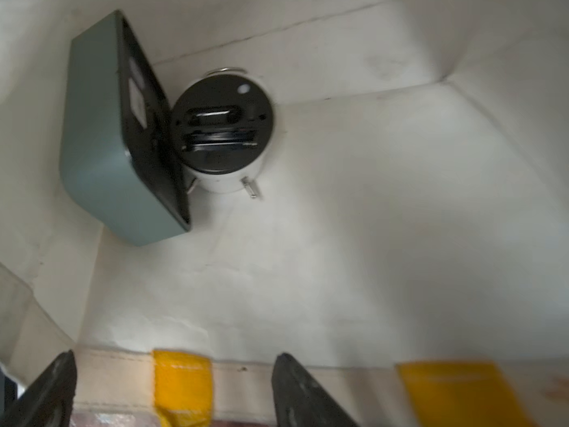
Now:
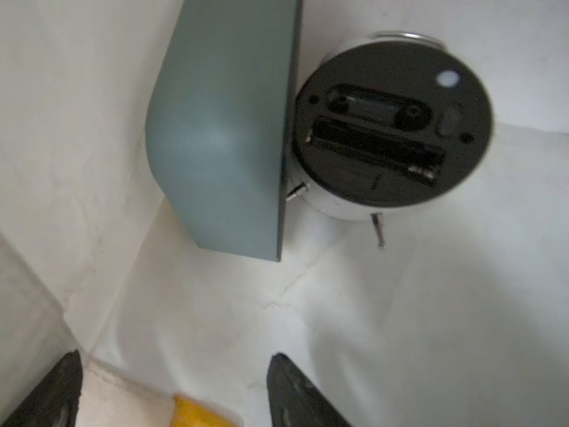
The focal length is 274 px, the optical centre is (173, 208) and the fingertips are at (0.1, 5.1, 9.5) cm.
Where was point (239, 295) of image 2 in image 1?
[181, 269]
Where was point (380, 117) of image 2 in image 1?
[218, 121]
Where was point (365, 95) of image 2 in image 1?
[206, 111]
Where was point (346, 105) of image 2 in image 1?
[198, 120]
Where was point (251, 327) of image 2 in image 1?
[195, 287]
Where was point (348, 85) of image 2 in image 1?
[194, 108]
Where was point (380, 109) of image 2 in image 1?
[217, 116]
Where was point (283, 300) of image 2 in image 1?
[212, 261]
